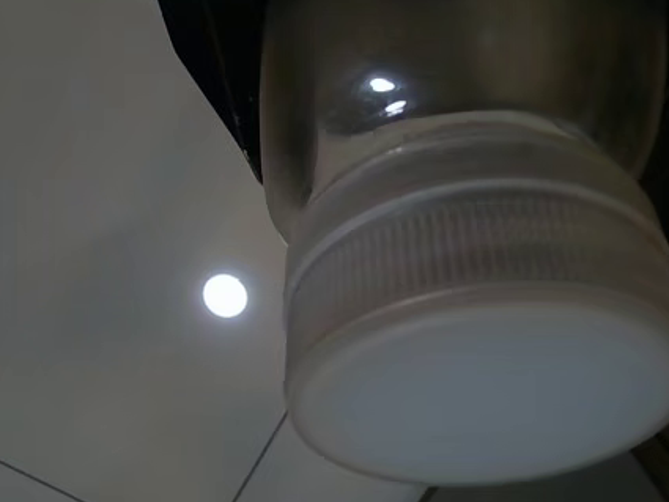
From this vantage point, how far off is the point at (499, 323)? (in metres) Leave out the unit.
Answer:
0.058
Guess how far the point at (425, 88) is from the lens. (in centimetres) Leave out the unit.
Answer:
6.8
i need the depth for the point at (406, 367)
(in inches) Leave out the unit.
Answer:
2.5
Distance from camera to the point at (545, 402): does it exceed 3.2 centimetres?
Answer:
yes
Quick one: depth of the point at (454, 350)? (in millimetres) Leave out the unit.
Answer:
61
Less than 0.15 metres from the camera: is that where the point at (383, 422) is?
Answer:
yes
